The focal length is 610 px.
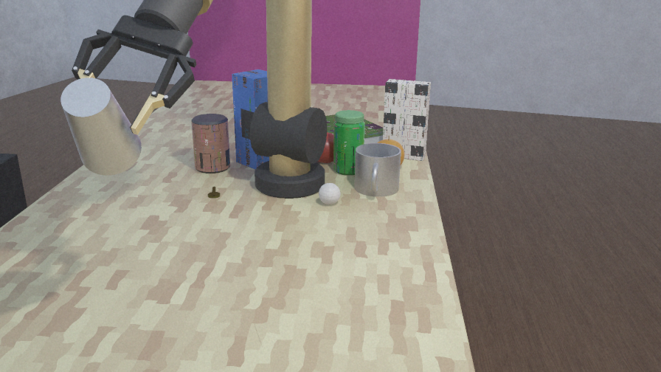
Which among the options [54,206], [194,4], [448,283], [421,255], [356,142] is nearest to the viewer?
[194,4]

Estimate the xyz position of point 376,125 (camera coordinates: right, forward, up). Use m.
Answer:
(0.112, 1.472, 0.146)

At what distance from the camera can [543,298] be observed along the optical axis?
2197 millimetres

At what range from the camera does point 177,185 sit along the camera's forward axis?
3.927 ft

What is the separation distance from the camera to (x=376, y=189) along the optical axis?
1120 millimetres

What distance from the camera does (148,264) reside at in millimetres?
907

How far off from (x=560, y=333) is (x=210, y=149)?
1.378m

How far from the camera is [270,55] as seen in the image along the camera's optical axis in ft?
3.571

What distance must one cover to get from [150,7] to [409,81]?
70.1 centimetres

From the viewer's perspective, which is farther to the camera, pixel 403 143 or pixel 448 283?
pixel 403 143

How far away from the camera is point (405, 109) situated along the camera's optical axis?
1.315m

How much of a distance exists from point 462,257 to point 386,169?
1442mm

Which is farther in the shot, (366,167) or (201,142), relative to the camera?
(201,142)

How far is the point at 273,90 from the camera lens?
1105 millimetres

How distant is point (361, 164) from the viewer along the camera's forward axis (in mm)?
1148

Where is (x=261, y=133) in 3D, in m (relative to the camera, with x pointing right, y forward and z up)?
(-0.128, 1.127, 0.098)

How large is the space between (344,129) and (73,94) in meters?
0.648
